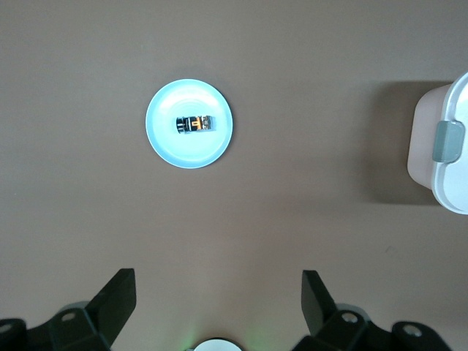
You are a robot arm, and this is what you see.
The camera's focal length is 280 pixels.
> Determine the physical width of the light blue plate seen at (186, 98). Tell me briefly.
Just about 18.4cm.
